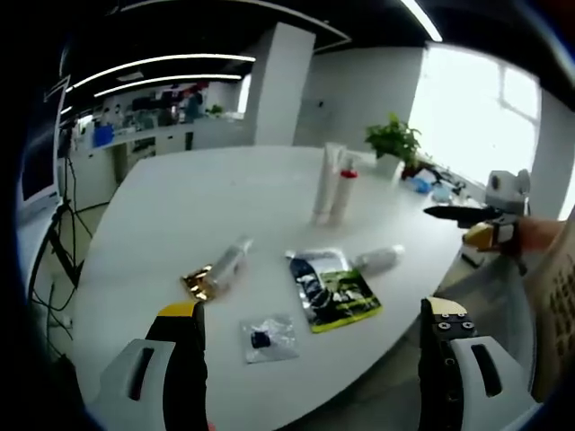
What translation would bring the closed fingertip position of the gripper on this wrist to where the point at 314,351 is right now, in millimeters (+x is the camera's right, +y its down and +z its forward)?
(12, 109, 70)

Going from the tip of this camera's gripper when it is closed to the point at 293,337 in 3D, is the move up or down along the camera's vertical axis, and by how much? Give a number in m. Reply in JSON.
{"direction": "down", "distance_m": 0.095}

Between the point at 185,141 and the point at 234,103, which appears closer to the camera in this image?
the point at 185,141

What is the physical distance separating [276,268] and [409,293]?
243 mm

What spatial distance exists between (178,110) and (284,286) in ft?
15.318

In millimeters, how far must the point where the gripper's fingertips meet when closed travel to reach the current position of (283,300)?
148

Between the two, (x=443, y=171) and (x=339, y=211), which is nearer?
(x=339, y=211)

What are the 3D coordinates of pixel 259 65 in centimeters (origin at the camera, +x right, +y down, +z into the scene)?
(-71.6, -232.1, 208.4)

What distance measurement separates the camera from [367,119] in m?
2.433

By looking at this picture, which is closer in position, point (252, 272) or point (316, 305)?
point (316, 305)

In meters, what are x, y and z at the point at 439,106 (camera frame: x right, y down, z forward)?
(1.642, -1.417, 1.604)

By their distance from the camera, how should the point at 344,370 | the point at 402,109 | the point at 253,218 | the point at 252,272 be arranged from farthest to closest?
the point at 402,109 → the point at 253,218 → the point at 252,272 → the point at 344,370

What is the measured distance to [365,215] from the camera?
0.533m

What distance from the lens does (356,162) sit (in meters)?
1.188

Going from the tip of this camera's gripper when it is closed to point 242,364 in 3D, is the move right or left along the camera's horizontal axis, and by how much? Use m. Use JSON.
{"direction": "left", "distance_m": 0.071}

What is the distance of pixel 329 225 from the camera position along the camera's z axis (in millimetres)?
447

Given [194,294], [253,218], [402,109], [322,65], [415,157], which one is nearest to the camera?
[194,294]

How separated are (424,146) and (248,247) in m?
2.485

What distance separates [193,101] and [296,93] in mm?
2388

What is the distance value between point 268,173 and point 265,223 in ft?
1.114

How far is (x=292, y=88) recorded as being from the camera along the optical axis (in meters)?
2.378

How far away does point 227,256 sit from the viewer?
0.885ft

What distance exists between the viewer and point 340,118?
274.5cm

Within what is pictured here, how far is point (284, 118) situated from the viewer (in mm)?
2630

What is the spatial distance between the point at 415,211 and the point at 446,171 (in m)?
1.115

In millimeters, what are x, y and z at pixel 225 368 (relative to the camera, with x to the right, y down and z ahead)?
(-91, 166, 151)

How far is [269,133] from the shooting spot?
8.673ft
